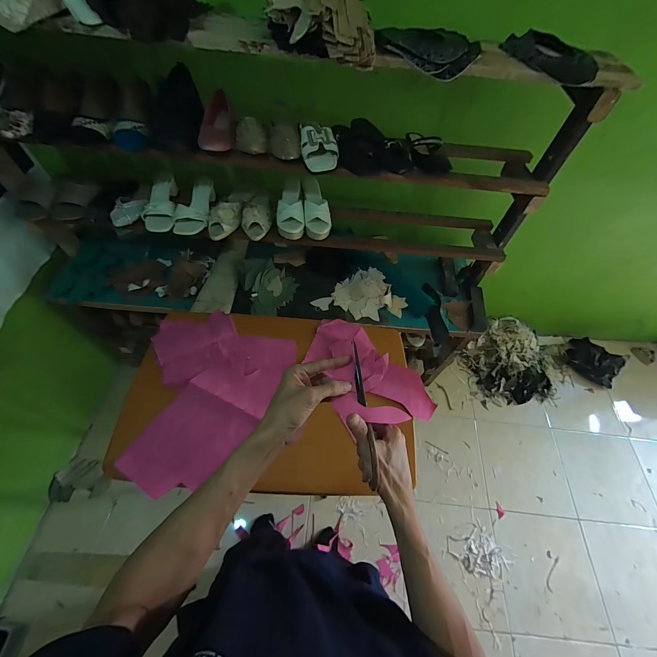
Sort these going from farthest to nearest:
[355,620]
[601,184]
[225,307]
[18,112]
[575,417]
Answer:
[575,417] → [601,184] → [225,307] → [18,112] → [355,620]

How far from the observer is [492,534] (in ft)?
4.39

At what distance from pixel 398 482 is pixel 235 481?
0.680ft

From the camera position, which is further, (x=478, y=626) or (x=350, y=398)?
(x=478, y=626)

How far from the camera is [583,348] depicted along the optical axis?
5.934ft

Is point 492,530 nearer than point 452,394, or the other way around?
point 492,530

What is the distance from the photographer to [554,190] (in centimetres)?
140.9

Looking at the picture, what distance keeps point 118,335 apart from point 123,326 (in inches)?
2.88

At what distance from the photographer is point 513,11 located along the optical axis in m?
1.23

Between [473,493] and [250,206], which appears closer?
[250,206]

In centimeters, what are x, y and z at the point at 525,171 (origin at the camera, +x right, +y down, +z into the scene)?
(58.9, -47.1, 90.6)

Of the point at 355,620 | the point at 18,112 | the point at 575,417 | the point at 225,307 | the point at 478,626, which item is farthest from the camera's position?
the point at 575,417

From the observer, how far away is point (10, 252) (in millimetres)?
1024

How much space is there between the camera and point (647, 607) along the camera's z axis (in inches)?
48.71

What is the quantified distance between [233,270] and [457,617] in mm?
1059

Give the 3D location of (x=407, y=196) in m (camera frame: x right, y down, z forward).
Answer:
(0.310, -0.513, 1.182)

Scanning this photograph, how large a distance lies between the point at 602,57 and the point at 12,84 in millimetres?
1364

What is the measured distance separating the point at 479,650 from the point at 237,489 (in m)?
0.33

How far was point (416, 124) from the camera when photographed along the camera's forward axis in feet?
3.58

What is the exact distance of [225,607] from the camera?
10.94 inches

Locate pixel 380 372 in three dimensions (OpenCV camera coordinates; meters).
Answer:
(0.152, 0.128, 0.879)

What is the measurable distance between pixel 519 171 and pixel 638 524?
5.509 feet

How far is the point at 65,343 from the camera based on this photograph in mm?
1278
